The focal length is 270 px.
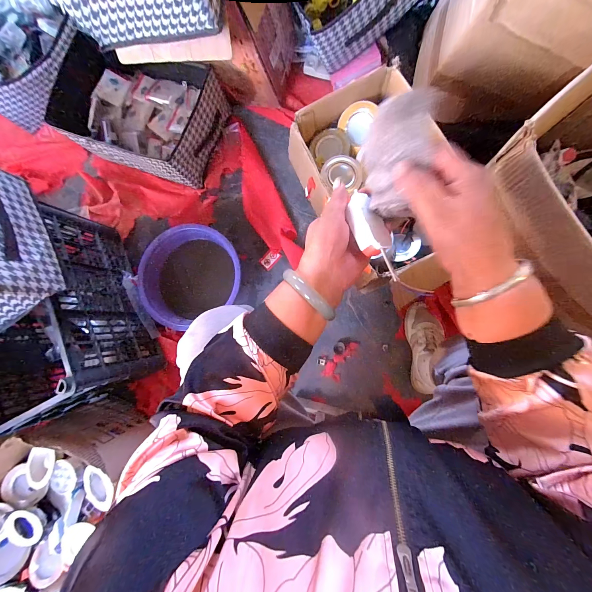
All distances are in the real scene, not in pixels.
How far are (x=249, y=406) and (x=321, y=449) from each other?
0.263 feet

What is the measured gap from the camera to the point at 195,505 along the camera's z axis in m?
0.195

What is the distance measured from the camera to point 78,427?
2.013ft

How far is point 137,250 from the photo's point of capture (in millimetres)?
897

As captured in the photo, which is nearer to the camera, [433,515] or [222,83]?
[433,515]

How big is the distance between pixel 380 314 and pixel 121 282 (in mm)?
769

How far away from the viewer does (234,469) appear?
229 mm

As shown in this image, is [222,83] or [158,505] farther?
[222,83]

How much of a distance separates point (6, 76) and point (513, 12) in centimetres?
130.6

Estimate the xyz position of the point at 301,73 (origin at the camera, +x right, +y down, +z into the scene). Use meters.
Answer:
(0.017, -0.722, 0.864)

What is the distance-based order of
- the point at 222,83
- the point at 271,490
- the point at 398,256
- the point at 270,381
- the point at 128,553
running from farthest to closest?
the point at 222,83
the point at 398,256
the point at 270,381
the point at 271,490
the point at 128,553

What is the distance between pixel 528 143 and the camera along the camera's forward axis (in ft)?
1.138

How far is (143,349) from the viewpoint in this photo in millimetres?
794

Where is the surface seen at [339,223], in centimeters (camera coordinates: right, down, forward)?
(4.5, -7.6, 28.1)

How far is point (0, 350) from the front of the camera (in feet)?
2.383

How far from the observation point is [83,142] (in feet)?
2.617

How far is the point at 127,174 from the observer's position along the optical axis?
0.910 metres

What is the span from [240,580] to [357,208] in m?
0.309

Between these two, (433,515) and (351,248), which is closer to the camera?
(433,515)

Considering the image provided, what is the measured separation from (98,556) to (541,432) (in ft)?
1.112

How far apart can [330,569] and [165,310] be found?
77.1 centimetres

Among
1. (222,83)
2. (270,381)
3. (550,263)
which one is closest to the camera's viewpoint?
(270,381)

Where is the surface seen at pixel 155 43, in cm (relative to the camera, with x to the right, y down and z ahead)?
(-29.6, -53.4, 56.4)
